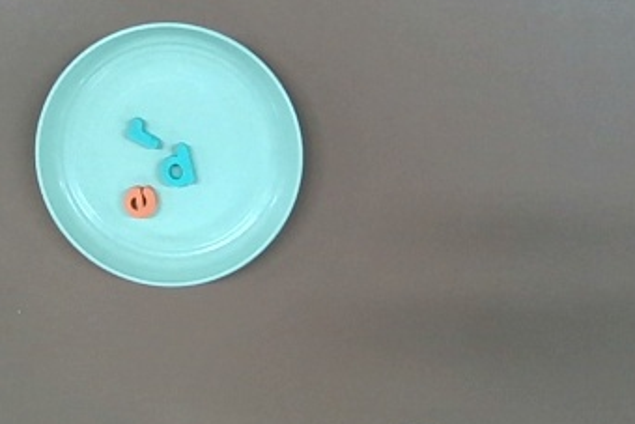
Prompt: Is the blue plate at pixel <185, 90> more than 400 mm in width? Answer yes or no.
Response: No.

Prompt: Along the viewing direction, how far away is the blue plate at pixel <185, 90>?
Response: 54.6 cm.

